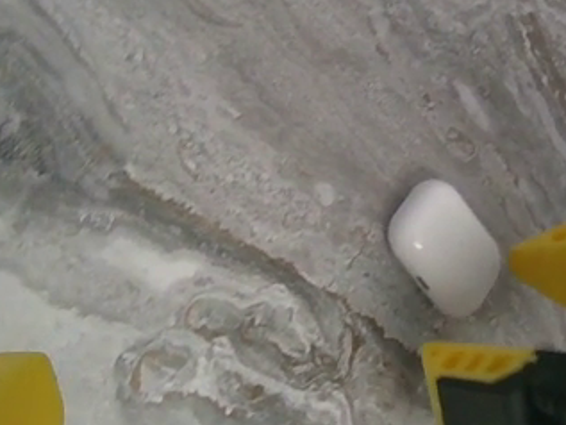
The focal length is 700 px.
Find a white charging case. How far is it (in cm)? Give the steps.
Pixel: (440, 240)
Edge pixels: (406, 198), (484, 296)
Size in pixels = sqrt((484 - 406)**2 + (296 - 198)**2) = 125 px
Real size ~ 5.9 cm
Distance from the camera = focal length * real size / size in pixels = 700 * 5.9 / 125 = 33.0 cm
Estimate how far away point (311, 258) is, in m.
0.287
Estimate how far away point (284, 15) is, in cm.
31.2
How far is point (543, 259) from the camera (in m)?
0.329
